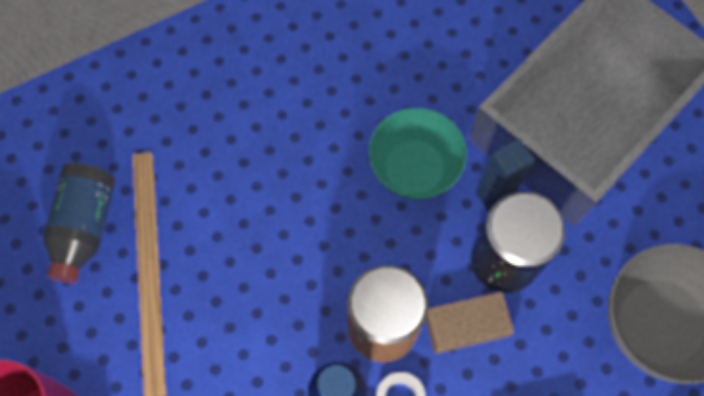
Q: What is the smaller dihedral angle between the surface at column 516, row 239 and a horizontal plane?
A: 0 degrees
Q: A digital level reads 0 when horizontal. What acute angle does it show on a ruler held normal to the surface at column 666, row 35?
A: 1 degree
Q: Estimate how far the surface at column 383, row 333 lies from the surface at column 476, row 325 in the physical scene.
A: 130 mm
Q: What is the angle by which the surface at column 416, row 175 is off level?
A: 0 degrees
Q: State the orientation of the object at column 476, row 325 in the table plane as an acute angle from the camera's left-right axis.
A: 13 degrees
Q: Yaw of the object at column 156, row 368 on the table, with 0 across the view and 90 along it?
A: 83 degrees
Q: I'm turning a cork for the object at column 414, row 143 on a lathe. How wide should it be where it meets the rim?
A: 101 mm
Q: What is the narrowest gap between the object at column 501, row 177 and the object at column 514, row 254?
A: 20 mm
